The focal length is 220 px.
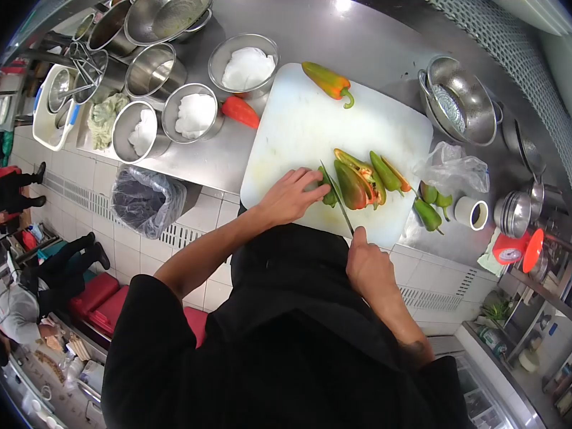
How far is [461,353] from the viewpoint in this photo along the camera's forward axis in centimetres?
146.8

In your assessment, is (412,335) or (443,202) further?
(443,202)

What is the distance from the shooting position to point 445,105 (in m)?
0.399

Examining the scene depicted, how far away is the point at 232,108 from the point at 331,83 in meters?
0.207

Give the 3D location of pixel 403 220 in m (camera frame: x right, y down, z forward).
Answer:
(0.281, 0.014, 0.479)

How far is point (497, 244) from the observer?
0.524m

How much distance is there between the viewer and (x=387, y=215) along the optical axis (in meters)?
0.474

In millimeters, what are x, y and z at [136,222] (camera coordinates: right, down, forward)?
(-704, 31, 867)

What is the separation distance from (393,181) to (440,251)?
32.0 cm

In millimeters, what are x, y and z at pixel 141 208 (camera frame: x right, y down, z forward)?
(-709, -33, 911)

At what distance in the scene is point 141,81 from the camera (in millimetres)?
372

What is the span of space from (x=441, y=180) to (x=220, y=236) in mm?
405

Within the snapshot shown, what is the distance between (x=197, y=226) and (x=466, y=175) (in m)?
1.481

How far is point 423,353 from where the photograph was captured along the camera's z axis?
0.268 meters

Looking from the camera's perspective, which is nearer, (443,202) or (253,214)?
(253,214)

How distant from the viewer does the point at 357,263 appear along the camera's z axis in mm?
334

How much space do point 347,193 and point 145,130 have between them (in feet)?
1.683

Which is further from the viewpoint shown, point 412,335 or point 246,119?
point 246,119

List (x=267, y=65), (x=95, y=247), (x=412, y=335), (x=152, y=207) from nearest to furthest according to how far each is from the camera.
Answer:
(x=412, y=335) → (x=267, y=65) → (x=152, y=207) → (x=95, y=247)

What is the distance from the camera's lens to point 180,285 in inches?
12.91

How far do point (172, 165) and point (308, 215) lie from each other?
344 millimetres

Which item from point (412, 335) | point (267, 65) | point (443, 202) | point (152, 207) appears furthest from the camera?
point (152, 207)

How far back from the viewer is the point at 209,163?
473 millimetres
